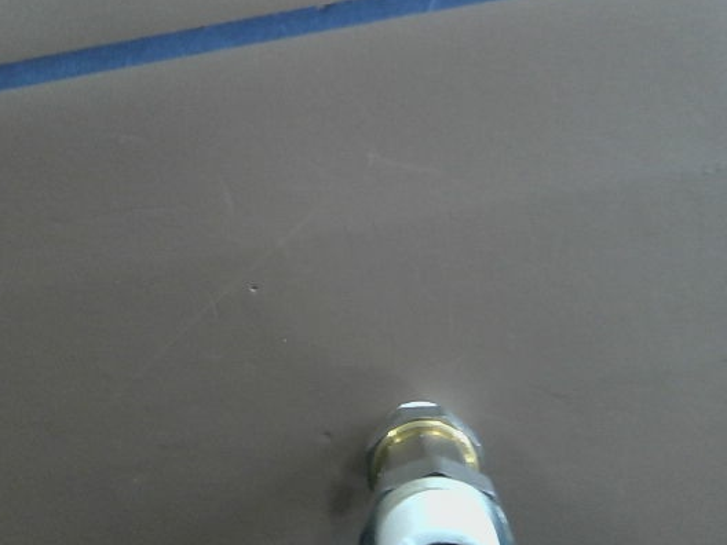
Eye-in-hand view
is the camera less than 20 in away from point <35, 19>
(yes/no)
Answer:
Yes.
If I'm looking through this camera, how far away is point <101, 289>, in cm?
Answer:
Approx. 25.3 cm.
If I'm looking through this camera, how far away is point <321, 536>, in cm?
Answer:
Approx. 25.8 cm.
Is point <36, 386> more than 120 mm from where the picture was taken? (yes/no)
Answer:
Yes.
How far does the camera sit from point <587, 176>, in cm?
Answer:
Approx. 24.4 cm.
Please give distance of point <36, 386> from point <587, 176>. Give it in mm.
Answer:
Approx. 231 mm.
